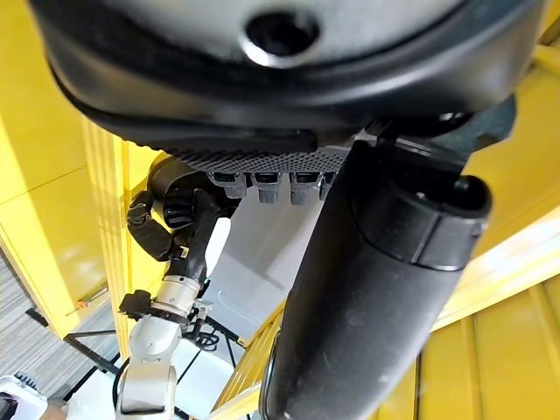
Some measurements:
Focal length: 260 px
Query: In this image, which is closer: the surface at (17,294) or the surface at (24,167)?
Result: The surface at (24,167) is closest.
Query: What's the distance from my viewpoint to the surface at (59,236) in centimeters?
Result: Its depth is about 81.5 cm.
Query: Give me the depth of the surface at (160,128). In centimeters, please.
Result: Its depth is about 6.0 cm.
Query: Tell me how far into the scene the surface at (73,338) sits, measured from the camera. In centimeters, please.
Result: It's 117.1 cm away.
Query: Which is nearer to us in this shot, the surface at (68,69) or the surface at (106,134)?
Result: Closer: the surface at (68,69)
